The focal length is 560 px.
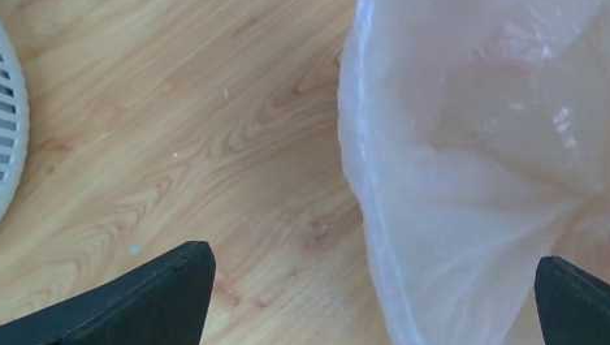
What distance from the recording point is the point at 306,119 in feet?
1.52

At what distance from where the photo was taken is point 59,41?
491 millimetres

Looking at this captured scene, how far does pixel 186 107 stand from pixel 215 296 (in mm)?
155

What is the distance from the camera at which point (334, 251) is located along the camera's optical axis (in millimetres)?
456

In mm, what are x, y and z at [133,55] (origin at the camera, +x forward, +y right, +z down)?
(484, -139, -96)

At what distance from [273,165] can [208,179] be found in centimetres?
5.4

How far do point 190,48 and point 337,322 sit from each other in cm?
25.4

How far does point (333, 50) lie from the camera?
46.5cm

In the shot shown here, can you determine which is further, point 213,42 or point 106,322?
point 213,42

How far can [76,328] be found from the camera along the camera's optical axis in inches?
3.60

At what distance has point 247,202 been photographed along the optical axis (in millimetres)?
466

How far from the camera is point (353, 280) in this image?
0.45m

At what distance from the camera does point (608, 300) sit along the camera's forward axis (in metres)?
0.10

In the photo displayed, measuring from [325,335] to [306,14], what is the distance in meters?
0.26

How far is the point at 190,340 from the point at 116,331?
0.135 ft

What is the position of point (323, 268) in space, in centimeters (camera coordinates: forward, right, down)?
(45.6, 1.6, 7.8)

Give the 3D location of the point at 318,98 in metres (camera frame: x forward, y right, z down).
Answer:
(0.465, 0.012, -0.060)

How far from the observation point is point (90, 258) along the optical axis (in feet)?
1.56

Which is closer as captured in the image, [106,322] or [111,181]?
[106,322]

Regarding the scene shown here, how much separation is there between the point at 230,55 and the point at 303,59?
0.06 metres
